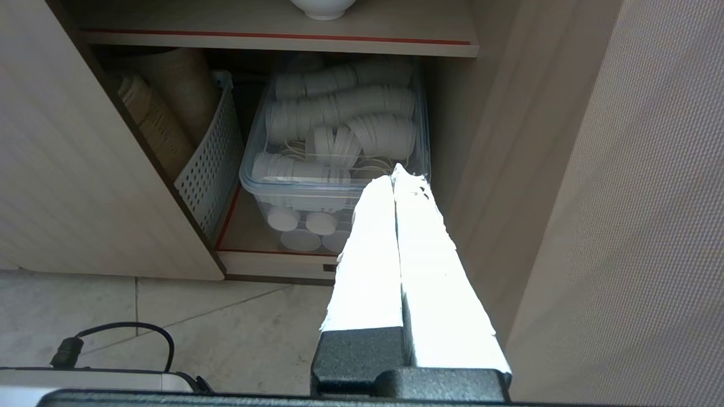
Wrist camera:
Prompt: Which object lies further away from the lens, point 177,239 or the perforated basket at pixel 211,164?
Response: the perforated basket at pixel 211,164

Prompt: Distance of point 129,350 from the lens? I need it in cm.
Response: 68.6 cm

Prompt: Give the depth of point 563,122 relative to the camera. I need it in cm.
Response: 23.6 cm

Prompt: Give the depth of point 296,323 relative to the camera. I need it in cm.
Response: 72.3 cm

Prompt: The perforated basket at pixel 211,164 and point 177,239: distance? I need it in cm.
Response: 16.5 cm

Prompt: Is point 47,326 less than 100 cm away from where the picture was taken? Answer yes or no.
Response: yes

